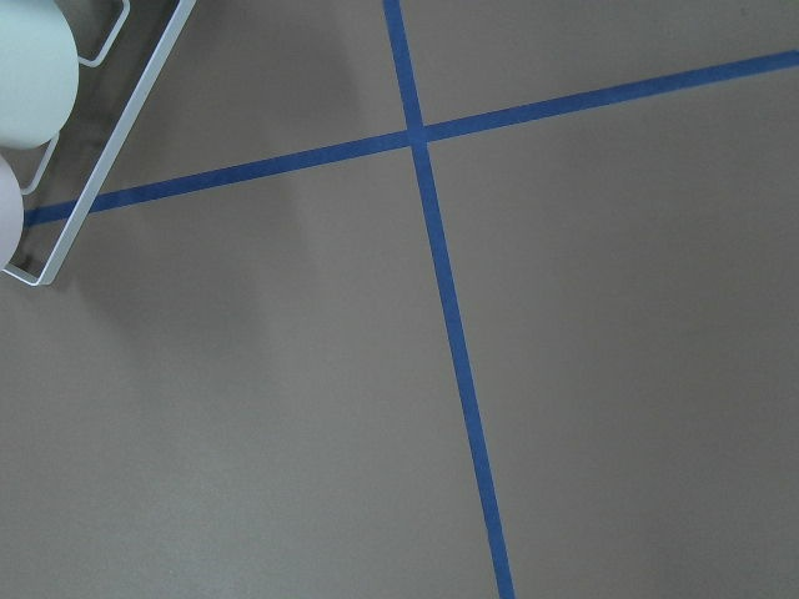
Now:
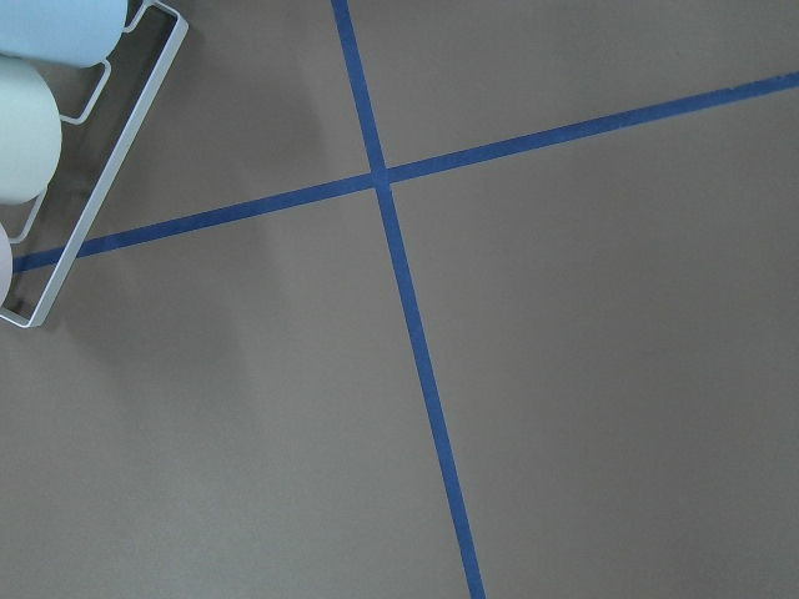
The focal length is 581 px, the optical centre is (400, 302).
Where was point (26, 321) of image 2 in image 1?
[35, 279]
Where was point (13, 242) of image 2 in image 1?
[23, 193]
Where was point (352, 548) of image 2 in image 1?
[374, 527]
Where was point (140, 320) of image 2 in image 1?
[156, 281]
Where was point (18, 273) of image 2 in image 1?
[27, 228]
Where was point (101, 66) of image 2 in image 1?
[119, 4]
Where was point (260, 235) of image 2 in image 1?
[286, 194]
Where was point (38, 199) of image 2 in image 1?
[49, 145]
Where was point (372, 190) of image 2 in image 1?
[408, 149]
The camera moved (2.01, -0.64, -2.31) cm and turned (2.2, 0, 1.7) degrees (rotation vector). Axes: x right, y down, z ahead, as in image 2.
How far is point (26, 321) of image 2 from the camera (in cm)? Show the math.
Same point in image 1: (35, 279)
Lens distortion: small
With the camera's turn undone = (35, 279) rotated by (-2.2, 0, -1.7) degrees = (35, 312)
Parallax in x = 35 - 26 = 9 px, too small to triangulate
Depth by eye ≈ 38.7 cm
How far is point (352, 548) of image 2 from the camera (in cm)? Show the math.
Same point in image 1: (374, 527)
Lens distortion: small
With the camera's turn undone = (374, 527) rotated by (-2.2, 0, -1.7) degrees = (381, 554)
Parallax in x = 381 - 352 = 29 px
Pixels from centre = 381 - 400 = -19 px
Depth = (focal length * move right - pixels from centre * move ahead) / parallax = (581 * 2.01 - (-19) * (-2.31)) / 29 = (1167.81 - 43.89) / 29 = 1123.92 / 29 = 38.8 cm
